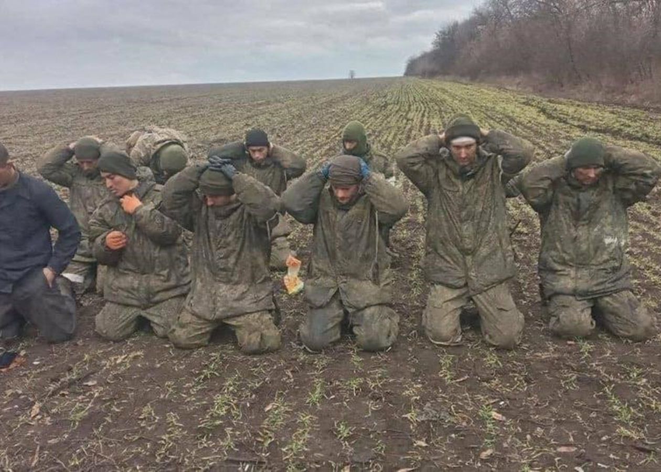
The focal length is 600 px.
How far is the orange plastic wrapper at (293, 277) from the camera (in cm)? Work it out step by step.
Endpoints: (290, 255), (294, 294)
Physical span ~ 37.7 cm
Span in pixels = sqrt((294 - 290)**2 + (294 - 255)**2) = 39 px
Depth = focal length * physical span / span in pixels = 600 * 37.7 / 39 = 580.0 cm
